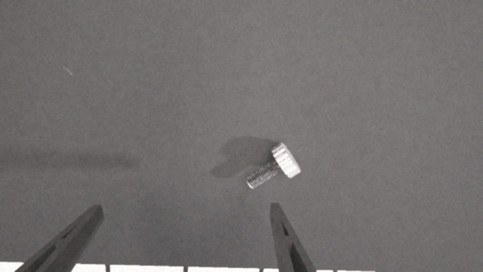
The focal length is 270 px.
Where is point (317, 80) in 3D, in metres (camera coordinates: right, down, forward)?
(0.040, -0.029, 0.141)

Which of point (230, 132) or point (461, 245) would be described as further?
point (461, 245)

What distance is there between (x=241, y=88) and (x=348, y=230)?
4.84 inches

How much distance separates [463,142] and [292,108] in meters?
0.106

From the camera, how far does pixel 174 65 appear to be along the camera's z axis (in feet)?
0.444

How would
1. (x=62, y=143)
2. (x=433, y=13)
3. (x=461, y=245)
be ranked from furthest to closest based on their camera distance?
1. (x=461, y=245)
2. (x=62, y=143)
3. (x=433, y=13)

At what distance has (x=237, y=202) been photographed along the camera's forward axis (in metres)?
0.170

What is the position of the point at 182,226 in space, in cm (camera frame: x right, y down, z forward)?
(-3.9, 6.0, 17.6)

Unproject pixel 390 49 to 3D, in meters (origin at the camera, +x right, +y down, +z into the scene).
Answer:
(0.076, -0.044, 0.135)

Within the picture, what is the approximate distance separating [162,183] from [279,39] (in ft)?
0.352

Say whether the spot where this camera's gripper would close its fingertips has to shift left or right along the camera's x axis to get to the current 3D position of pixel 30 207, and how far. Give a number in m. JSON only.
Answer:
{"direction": "left", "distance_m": 0.108}

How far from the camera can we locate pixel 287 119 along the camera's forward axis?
14.9 cm

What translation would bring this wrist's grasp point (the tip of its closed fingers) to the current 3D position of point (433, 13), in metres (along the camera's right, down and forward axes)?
(0.118, -0.094, 0.009)

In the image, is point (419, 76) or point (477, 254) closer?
point (419, 76)

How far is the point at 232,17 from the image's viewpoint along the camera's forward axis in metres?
0.127

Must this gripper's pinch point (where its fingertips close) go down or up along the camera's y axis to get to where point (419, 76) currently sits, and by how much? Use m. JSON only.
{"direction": "up", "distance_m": 0.066}

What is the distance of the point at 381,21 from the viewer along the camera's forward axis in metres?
0.130

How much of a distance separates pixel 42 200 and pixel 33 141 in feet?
0.133

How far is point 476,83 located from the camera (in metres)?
0.144

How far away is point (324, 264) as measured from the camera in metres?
0.193

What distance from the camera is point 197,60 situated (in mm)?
135

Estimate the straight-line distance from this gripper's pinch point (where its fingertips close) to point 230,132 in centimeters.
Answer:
5.1

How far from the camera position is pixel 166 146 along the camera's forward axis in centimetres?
15.3

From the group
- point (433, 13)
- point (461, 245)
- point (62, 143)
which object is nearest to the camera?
point (433, 13)

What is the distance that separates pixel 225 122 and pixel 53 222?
0.432 ft

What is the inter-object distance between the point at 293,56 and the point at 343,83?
3.1cm
